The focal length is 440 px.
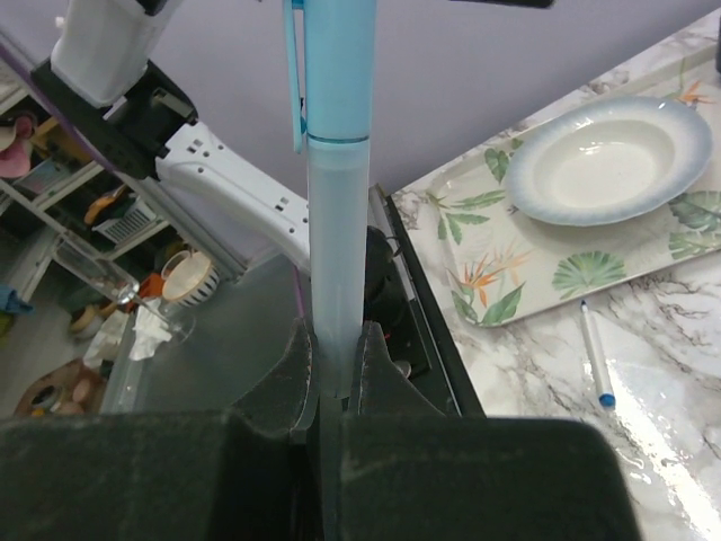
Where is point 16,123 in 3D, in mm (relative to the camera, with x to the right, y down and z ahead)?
(-1505, -648, 1894)

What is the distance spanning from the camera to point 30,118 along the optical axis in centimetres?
189.6

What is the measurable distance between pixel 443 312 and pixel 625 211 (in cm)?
22.1

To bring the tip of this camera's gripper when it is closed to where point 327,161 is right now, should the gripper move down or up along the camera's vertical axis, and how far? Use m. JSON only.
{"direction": "up", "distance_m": 0.043}

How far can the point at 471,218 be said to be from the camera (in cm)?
60.5

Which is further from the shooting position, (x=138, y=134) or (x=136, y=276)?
(x=136, y=276)

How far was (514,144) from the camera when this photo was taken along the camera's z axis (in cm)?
64.9

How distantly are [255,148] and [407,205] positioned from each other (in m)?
0.255

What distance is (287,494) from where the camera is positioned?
0.057m

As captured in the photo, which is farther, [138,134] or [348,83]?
[138,134]

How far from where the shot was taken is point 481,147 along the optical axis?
2.293 feet

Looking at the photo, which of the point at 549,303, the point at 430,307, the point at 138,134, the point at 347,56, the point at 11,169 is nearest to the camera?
the point at 347,56

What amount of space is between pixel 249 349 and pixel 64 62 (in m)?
0.428

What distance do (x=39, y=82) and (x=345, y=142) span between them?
42.5cm

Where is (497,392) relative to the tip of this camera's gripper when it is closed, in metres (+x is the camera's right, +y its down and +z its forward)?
(0.139, 0.099, 0.290)

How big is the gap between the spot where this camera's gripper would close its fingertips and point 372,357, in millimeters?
44

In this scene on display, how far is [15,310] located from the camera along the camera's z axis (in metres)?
1.820

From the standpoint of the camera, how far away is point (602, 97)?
1.990 feet

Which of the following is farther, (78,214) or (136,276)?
(136,276)

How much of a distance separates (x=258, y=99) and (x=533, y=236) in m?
0.429

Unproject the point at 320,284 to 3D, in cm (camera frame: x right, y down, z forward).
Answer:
(-1.1, 0.3, 11.0)

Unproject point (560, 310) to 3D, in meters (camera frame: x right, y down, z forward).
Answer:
(0.206, 0.039, 0.461)

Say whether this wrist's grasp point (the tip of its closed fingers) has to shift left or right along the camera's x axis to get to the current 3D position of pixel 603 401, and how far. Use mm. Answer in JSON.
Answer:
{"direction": "right", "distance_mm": 214}

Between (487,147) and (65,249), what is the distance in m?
0.655

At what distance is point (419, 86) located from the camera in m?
0.671

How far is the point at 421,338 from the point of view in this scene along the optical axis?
525 mm

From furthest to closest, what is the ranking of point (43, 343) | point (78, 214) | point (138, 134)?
point (43, 343) → point (78, 214) → point (138, 134)
